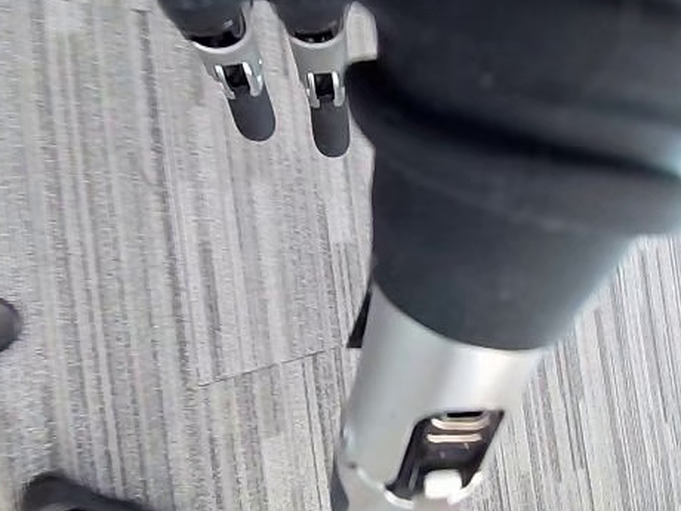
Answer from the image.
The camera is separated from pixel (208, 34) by 10.0 cm.
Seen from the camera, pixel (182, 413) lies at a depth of 59.0 cm.
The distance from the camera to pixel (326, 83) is 14.6 cm.
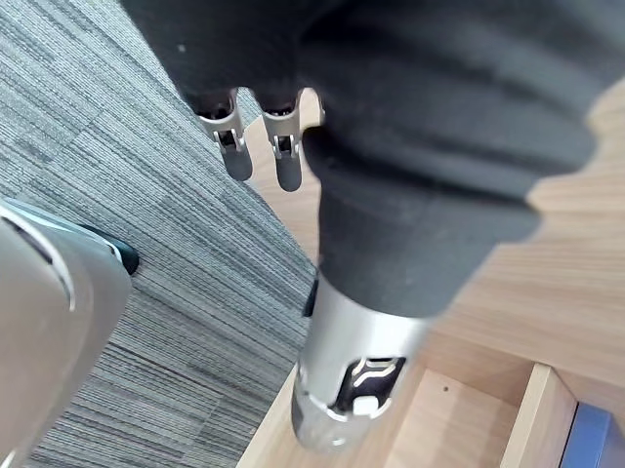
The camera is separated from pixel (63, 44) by 46.7 cm.
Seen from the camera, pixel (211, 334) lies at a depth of 60.3 cm.
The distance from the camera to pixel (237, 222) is 62.9 cm.
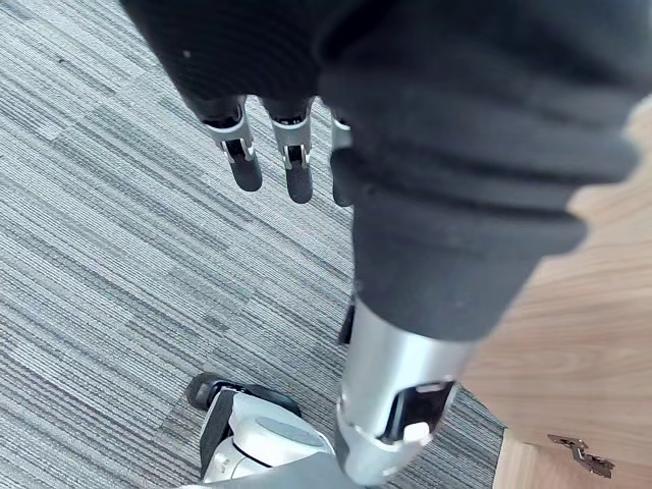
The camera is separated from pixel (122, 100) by 64.5 cm.
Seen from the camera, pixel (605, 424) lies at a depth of 41.5 cm.
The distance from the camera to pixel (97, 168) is 58.2 cm.
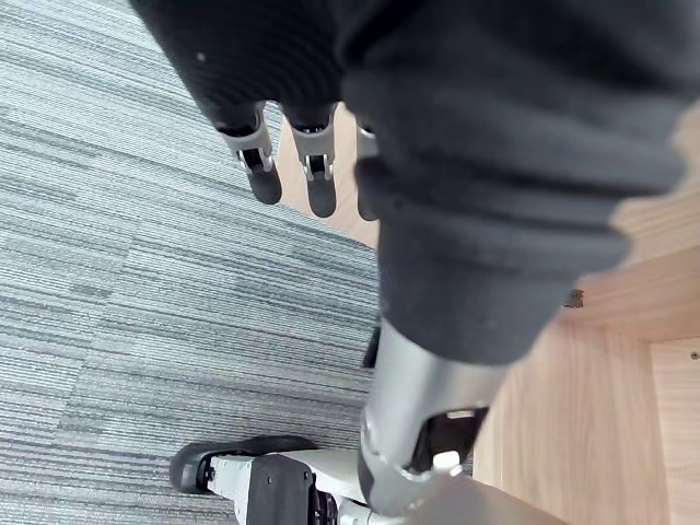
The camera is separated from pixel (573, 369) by 59.4 cm.
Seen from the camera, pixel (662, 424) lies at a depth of 60.1 cm.
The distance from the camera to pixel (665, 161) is 4.4 cm.
